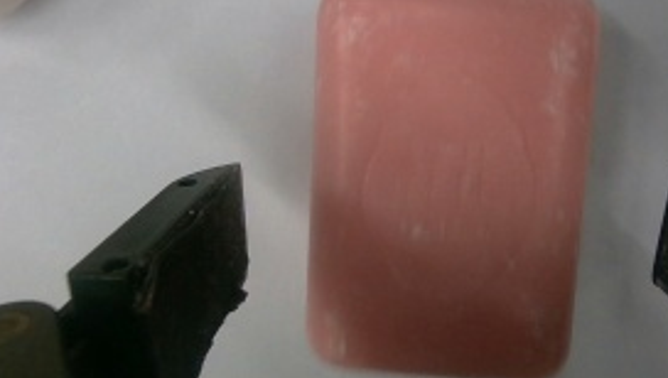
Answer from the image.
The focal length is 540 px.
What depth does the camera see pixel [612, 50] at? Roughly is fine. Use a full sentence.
Pixel [612, 50] sits 5 inches from the camera.

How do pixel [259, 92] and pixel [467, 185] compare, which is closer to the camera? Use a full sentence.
The nearer to the camera, of pixel [259, 92] and pixel [467, 185], is pixel [467, 185].

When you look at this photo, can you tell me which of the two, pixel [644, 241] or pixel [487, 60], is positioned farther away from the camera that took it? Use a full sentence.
As for pixel [644, 241] and pixel [487, 60], the farther away is pixel [644, 241].

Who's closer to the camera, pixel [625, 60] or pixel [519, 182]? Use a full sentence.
Depth-wise, of pixel [625, 60] and pixel [519, 182], the nearer is pixel [519, 182].

